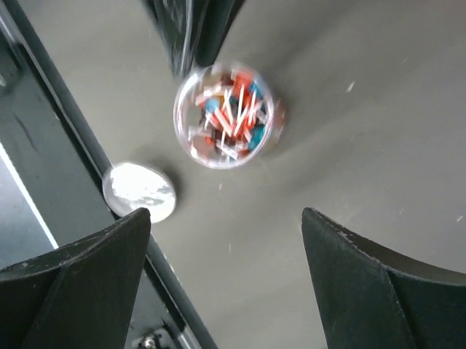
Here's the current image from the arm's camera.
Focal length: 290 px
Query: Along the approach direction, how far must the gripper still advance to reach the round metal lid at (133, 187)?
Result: Approx. 0.155 m
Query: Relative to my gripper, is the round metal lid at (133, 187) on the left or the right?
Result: Left
